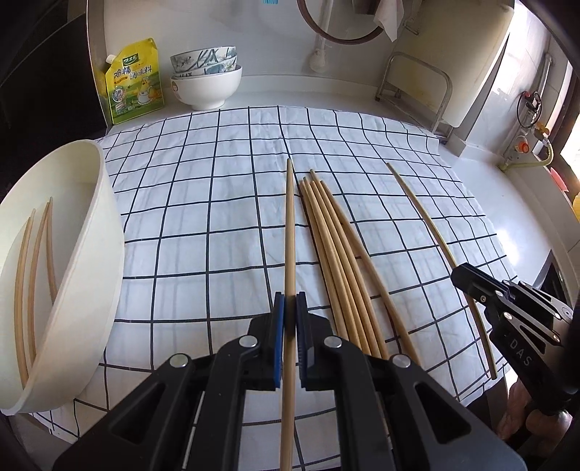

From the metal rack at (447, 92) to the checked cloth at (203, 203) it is 48 centimeters.
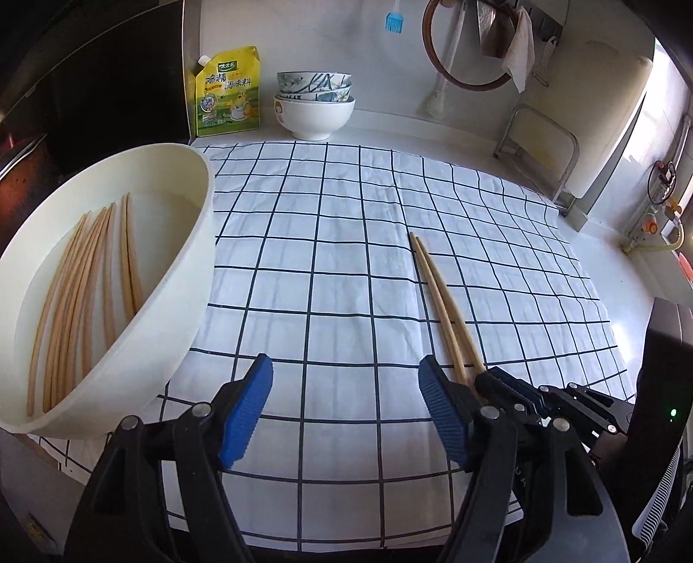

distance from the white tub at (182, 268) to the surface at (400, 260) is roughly 18 centimeters
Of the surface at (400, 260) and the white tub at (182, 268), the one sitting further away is the surface at (400, 260).
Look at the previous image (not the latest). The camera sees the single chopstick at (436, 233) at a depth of 19 centimeters.
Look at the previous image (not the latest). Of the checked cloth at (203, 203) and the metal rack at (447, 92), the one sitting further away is the metal rack.
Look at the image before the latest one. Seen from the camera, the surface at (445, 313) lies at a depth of 17 centimeters.
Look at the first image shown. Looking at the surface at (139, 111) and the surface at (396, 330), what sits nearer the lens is the surface at (396, 330).
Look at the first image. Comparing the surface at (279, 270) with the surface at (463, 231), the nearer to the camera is the surface at (279, 270).
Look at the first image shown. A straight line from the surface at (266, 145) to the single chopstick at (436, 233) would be 23 centimeters long.
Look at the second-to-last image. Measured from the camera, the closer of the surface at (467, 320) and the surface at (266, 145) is the surface at (467, 320).
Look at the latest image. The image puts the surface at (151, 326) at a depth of 9 centimeters.
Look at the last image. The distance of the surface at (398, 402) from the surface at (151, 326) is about 15 centimeters.
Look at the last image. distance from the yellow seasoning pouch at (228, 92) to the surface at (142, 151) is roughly 27 centimeters
